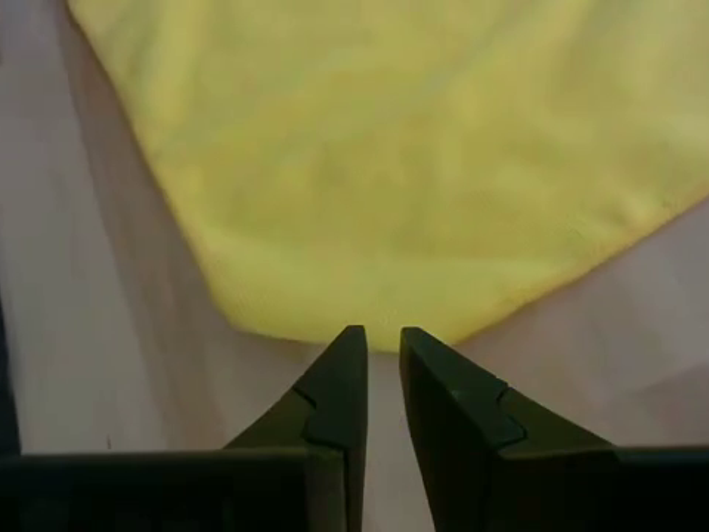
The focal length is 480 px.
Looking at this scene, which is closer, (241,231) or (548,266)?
(548,266)

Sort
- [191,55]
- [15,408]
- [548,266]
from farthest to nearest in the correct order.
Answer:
1. [191,55]
2. [15,408]
3. [548,266]

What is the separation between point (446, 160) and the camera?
0.713ft

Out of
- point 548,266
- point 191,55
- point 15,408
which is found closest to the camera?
point 548,266

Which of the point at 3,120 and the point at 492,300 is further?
the point at 3,120

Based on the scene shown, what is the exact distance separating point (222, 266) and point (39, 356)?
0.10 meters

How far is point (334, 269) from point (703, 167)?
158 mm

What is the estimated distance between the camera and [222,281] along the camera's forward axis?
222mm

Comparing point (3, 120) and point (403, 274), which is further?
point (3, 120)

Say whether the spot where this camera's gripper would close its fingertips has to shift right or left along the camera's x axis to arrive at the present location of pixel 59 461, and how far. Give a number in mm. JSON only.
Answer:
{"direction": "left", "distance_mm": 30}

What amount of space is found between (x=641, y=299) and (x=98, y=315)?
240 millimetres

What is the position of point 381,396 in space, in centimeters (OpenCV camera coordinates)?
(1.1, 5.3, 19.4)

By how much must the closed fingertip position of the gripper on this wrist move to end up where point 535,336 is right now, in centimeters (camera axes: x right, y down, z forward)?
(6.2, 0.9, 8.1)

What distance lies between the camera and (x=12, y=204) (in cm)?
25.9

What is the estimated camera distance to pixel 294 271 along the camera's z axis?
21.7cm

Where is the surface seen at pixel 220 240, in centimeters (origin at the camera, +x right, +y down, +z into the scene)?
(-6.4, -1.2, 22.8)

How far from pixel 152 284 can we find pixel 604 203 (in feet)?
0.68

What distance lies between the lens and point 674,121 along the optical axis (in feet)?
0.67

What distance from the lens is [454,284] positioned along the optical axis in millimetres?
201

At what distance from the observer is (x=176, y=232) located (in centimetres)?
23.4

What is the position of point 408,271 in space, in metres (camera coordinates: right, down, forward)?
(0.023, 0.002, 0.207)

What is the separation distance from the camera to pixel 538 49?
0.22 meters

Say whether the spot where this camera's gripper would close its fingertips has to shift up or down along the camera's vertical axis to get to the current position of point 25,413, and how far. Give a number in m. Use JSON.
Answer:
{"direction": "down", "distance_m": 0.050}

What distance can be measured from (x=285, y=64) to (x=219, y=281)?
120mm

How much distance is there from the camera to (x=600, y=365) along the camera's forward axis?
0.599 feet

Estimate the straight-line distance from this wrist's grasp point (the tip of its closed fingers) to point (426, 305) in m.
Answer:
0.09

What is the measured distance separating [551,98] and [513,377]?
0.412 feet
